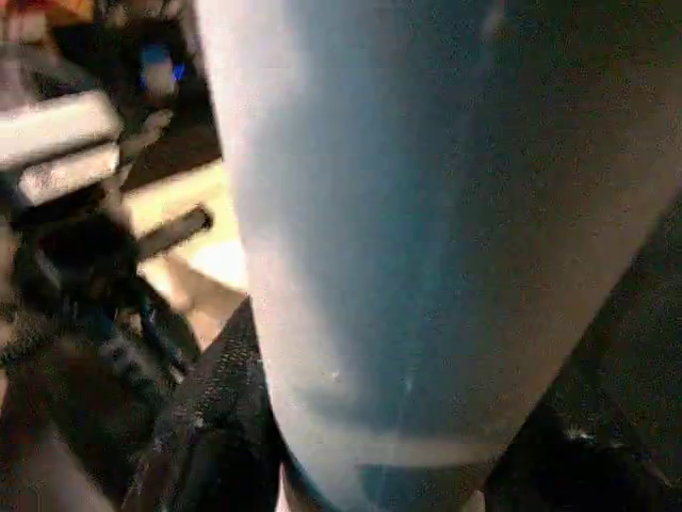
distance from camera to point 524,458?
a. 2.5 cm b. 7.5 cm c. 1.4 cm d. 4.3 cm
b
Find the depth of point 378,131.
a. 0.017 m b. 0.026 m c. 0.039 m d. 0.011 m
c
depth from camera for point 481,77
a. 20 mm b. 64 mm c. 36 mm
c
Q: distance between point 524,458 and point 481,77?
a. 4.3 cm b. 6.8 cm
b
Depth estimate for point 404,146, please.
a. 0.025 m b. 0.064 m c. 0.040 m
c
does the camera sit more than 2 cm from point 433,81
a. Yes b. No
a
